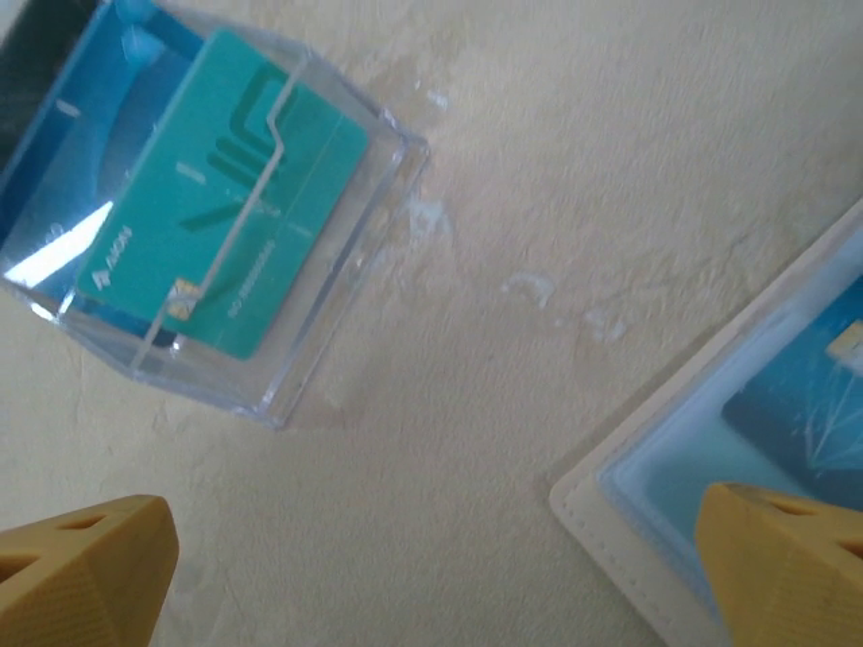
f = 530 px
When the blue plastic card @ (68,155) is dragged toward the photo's centre, which side of it leads, left or right? Format: JSON
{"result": "right"}
If a robot used the teal plastic card @ (223,202)'s position as its estimate of where the blue plastic card @ (68,155) is, which way would that estimate be off in the image, left or right? Format: JSON
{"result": "right"}
If this photo were flipped left to right, which half would the teal plastic card @ (223,202) appear in, right or left? Format: JSON
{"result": "right"}
